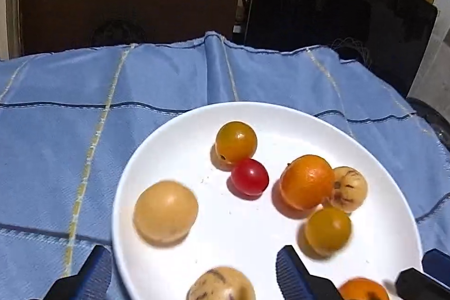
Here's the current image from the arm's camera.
[request] Ignore everything else; how wide is the red tomato near (250, 179)?
1) 0.030m
2) 0.061m
[reply] 1)
[request] Check whether the width of the pale yellow fruit near (167, 206) is under 0.1m.
1) No
2) Yes
[reply] 2)
[request] Which is farther out, the pale yellow fruit near (167, 206) or the red tomato near (250, 179)?
1) the pale yellow fruit
2) the red tomato
[reply] 2)
[request] The red tomato near (250, 179) from the pale yellow fruit near (167, 206), distance?
1) 0.040m
2) 0.080m
3) 0.020m
4) 0.010m
[reply] 2)
